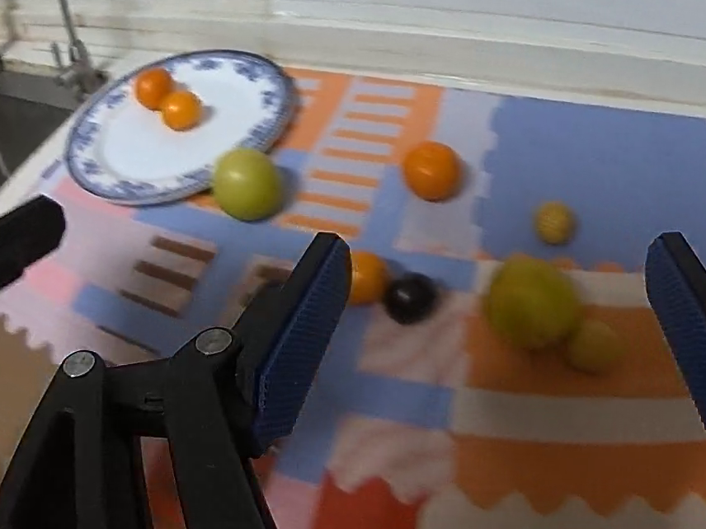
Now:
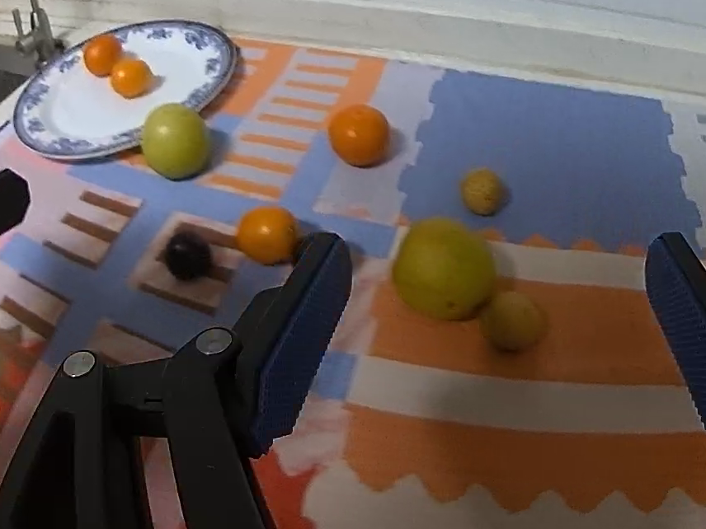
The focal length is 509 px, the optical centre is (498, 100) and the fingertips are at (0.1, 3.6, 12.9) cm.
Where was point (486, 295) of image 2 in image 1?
[571, 324]
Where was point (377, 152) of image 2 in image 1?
[450, 188]
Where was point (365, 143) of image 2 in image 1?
[440, 180]
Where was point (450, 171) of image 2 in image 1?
[524, 204]
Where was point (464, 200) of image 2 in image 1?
[538, 232]
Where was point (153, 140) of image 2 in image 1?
[226, 185]
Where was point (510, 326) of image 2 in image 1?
[593, 352]
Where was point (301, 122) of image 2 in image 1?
[367, 156]
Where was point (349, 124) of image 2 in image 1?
[422, 162]
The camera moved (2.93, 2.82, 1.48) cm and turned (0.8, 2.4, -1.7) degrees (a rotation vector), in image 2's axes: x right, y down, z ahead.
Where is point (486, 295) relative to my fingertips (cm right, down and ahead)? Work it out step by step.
Match in image 1: (571, 324)
Lens distortion: too large to triangulate
Depth ≈ 22.0 cm
Right of the camera ≈ -0.6 cm
Down from the camera ≈ 8.9 cm
Offset = (right, down, depth) - fingertips = (-0.6, 8.9, 22.0) - (0.1, 3.6, 12.9) = (-0.7, 5.3, 9.1) cm
Is that point where the fingertips would close? no
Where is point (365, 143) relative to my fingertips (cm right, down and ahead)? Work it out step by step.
Match in image 1: (440, 180)
Lens distortion: small
With the camera's turn undone = (440, 180) rotated by (-0.8, -2.4, 1.7) degrees = (416, 186)
Shift in x = 416 - 365 = 51 px
Pixels from centre = 416 - 498 = -82 px
Depth = (focal length * move right - pixels from centre * move ahead) / shift = (509 * 2.93 - (-82) * 1.48) / 51 = (1491.37 - (-121.36)) / 51 = 1612.73 / 51 = 31.6 cm
Right of the camera ≈ -8.5 cm
Down from the camera ≈ 2.7 cm
Offset = (right, down, depth) - fingertips = (-8.5, 2.7, 31.6) - (0.1, 3.6, 12.9) = (-8.6, -0.9, 18.7) cm
Is that point where the fingertips would close? no
